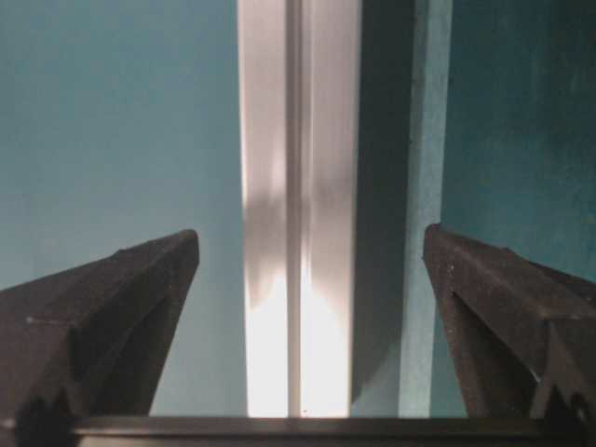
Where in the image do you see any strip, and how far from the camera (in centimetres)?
<424, 214>, 20.1 centimetres
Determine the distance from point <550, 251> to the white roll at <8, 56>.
This photo doesn't show any white roll.
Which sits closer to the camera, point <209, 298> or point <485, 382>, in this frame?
That would be point <485, 382>.
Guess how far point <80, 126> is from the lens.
Estimated at 20.7 centimetres.
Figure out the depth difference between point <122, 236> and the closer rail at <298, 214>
It's 6.5 centimetres deeper.
